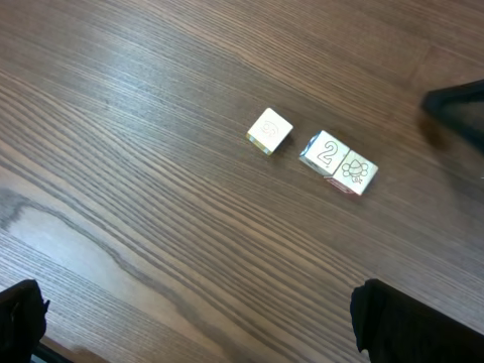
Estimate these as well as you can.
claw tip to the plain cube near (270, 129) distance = 23cm
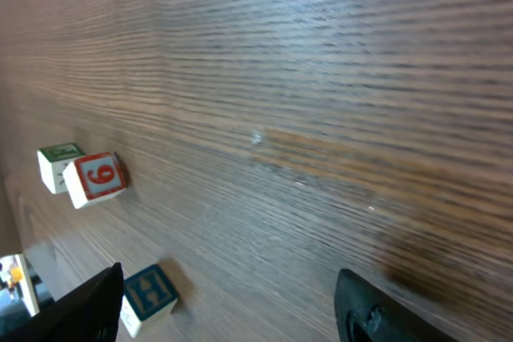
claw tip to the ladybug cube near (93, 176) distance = 15cm
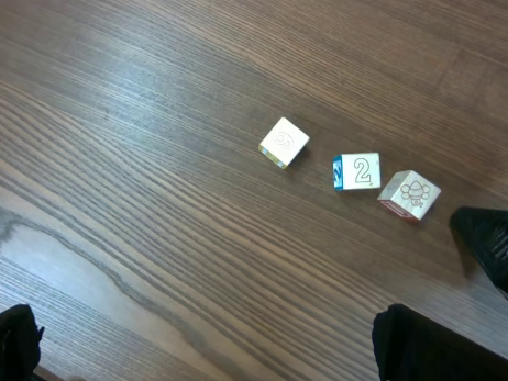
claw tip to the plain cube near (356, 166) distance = 24cm
